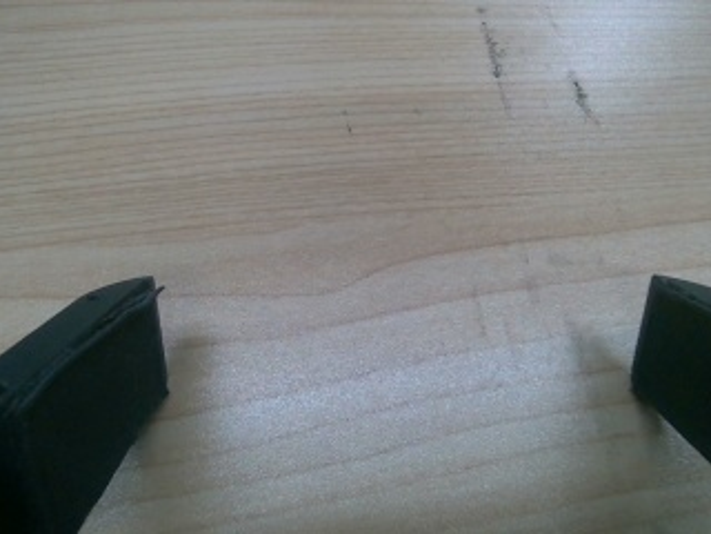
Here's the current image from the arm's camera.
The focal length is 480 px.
Tell me the distance from the viewpoint to the spot at 605,214. Give it in m.
0.116 metres
Depth to the spot at 592,466, please. Give it in m.
0.091 metres
Tell me if the spot at 414,63 is farther away than the spot at 494,397. Answer yes or no.
Yes
Less than 0.05 metres between the lens and the spot at 416,339? Answer yes or no.
No
Say how far the spot at 701,252 is from the spot at 592,466. Give it in m.
0.057 metres
What is the distance between the camera and the spot at 283,419 (m)?
0.094 metres
